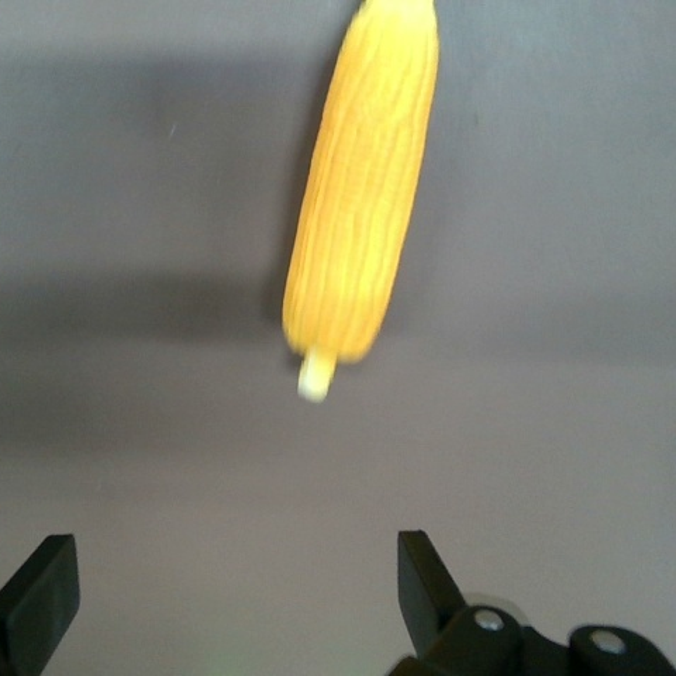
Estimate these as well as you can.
How far away is the corn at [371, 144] from the hand's fingertips?
Something like 15.6 centimeters.

